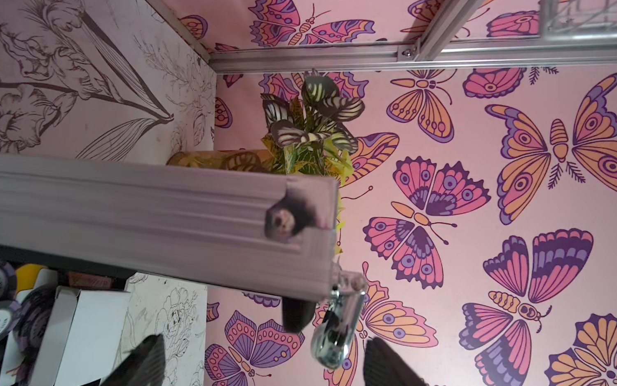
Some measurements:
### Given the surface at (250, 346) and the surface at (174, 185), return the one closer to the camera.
Closer: the surface at (174, 185)

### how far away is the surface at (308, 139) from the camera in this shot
Maybe 27 centimetres.

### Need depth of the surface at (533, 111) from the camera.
Its depth is about 56 centimetres.

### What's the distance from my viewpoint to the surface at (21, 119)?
Close to 18 centimetres.

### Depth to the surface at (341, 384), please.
The surface at (341, 384) sits about 58 centimetres away.

